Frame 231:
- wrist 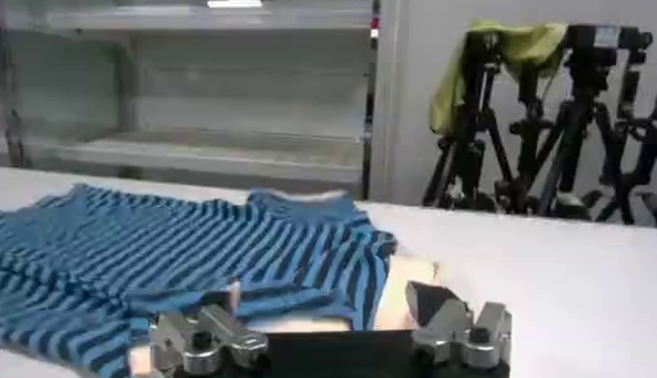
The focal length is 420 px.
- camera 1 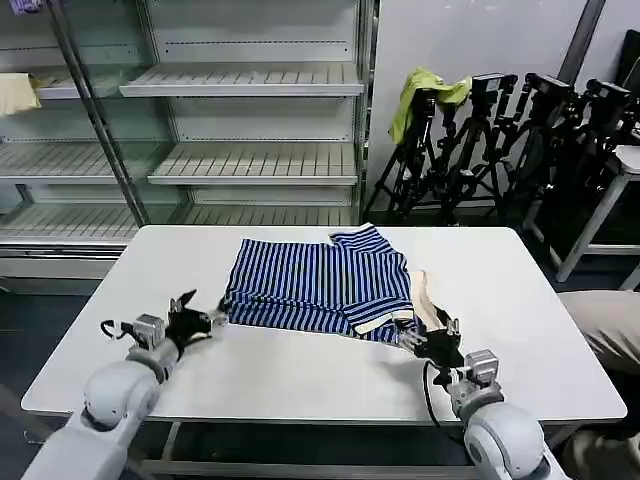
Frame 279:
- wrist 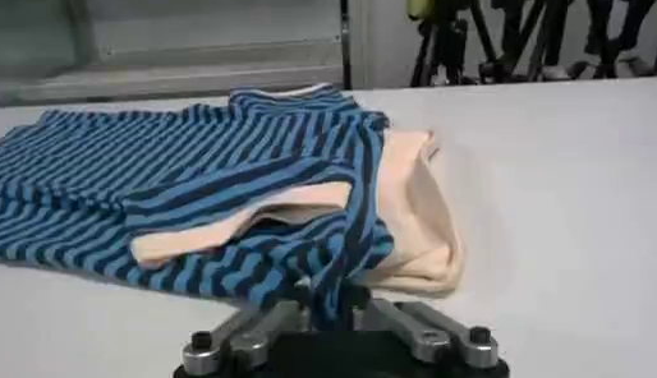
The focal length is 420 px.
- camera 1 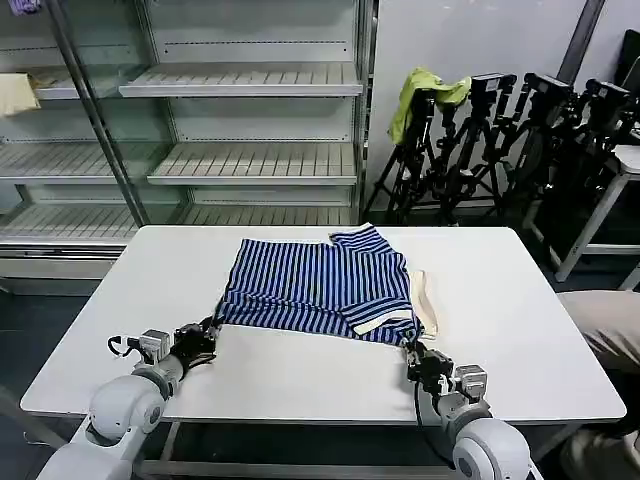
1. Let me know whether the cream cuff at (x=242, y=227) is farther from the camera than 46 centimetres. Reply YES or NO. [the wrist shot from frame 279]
NO
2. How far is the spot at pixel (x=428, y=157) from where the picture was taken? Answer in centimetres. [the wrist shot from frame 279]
About 37.3 centimetres
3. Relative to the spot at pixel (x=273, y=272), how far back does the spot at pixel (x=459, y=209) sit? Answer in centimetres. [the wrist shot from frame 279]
About 5.6 centimetres
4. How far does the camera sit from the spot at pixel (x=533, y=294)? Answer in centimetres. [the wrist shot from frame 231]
About 38.0 centimetres
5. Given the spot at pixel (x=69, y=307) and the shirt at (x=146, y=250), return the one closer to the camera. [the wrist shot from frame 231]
The spot at pixel (x=69, y=307)
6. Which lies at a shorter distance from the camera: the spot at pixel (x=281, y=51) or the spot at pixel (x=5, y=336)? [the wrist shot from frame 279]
The spot at pixel (x=5, y=336)
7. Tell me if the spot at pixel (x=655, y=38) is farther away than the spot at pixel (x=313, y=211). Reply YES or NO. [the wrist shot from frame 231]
YES
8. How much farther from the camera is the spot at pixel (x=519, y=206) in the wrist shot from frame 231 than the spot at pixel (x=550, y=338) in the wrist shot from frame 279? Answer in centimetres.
91.7 centimetres
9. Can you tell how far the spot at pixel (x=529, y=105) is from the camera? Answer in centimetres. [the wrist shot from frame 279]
About 48.6 centimetres
